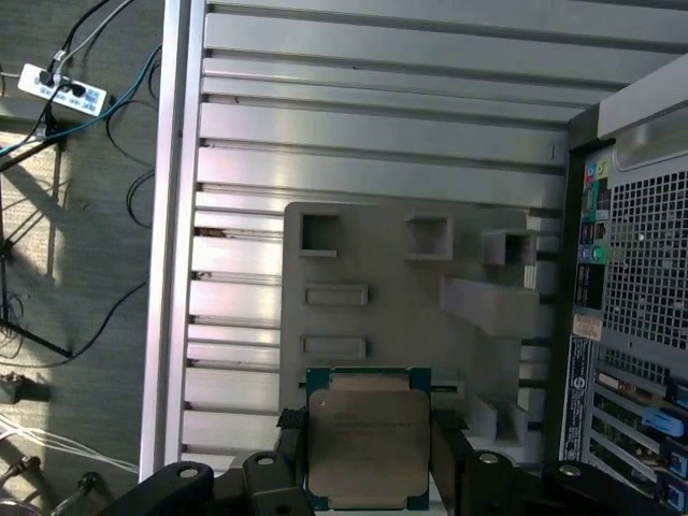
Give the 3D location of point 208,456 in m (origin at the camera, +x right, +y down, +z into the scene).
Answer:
(-0.125, 0.177, 0.388)

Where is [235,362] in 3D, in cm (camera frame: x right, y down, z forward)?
(-9.8, 9.1, 38.6)

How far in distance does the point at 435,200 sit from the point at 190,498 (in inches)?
13.12

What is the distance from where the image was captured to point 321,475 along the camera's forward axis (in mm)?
144

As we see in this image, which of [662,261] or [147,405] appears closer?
[662,261]

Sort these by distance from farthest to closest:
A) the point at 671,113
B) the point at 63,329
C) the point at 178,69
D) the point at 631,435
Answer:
the point at 63,329 → the point at 178,69 → the point at 631,435 → the point at 671,113

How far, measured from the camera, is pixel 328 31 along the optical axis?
37.8 centimetres

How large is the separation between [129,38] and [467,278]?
1234 mm

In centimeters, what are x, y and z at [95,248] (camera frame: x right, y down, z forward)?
(-70.0, -4.0, 118.8)

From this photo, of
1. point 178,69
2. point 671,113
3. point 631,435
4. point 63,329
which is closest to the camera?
point 671,113

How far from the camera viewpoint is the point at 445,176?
0.38 m

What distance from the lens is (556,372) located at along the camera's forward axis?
1.241ft

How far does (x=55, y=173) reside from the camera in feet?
3.85

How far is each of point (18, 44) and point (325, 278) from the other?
1332 millimetres

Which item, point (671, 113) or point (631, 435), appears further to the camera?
point (631, 435)

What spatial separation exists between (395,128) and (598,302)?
0.23m

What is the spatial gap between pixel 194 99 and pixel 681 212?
38.1cm

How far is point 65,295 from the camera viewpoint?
3.904 feet

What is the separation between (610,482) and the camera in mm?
100

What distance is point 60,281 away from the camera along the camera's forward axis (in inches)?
46.79

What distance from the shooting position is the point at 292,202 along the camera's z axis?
1.230ft

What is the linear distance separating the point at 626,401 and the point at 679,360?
0.07 meters

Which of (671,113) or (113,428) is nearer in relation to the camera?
(671,113)
